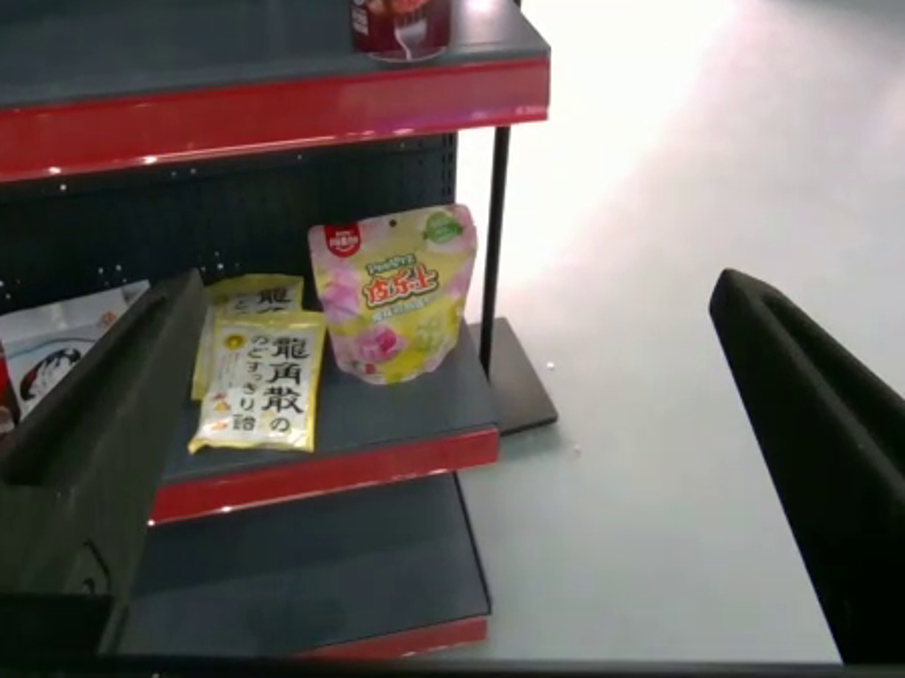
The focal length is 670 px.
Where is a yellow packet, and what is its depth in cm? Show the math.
Position in the image: (260, 395)
Opposite edges: (210, 378), (316, 388)
Apparent size = sqrt((316 - 210)^2 + (388 - 378)^2) = 106 px
Actual size ≈ 11.9 cm
Distance = focal length * actual size / apparent size = 670 * 11.9 / 106 = 75.2 cm
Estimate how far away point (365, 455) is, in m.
0.717
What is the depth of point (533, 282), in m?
1.673
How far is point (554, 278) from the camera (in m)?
1.686
